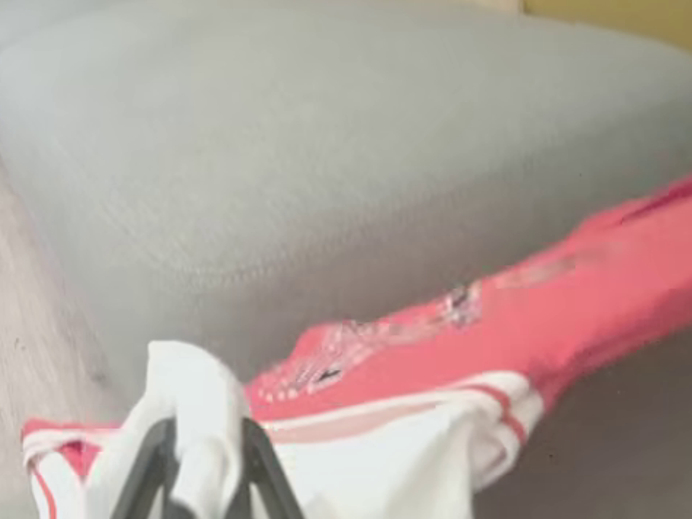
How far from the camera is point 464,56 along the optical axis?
2.415ft

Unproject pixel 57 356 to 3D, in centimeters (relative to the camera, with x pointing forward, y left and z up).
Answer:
(102.4, 43.7, -14.2)

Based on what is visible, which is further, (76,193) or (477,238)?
(76,193)

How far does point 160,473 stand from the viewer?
0.091m

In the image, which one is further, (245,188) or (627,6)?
(627,6)

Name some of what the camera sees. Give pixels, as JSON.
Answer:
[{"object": "garment", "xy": [391, 506]}]

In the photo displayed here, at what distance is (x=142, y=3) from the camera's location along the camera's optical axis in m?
1.237

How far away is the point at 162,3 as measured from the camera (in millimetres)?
1199

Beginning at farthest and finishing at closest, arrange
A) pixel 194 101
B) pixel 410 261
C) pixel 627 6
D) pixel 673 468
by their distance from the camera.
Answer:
pixel 627 6
pixel 194 101
pixel 410 261
pixel 673 468

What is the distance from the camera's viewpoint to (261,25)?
3.107 feet

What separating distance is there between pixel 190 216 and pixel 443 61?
30.5 cm

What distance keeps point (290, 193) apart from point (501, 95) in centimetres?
21.0

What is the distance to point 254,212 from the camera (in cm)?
54.1

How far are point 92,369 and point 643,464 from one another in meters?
0.864

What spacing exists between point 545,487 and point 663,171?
466 millimetres

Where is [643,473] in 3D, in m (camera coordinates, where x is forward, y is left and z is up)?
(0.248, -0.097, -0.071)

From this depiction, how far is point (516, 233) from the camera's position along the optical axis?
586 millimetres

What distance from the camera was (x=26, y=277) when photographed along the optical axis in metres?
1.258
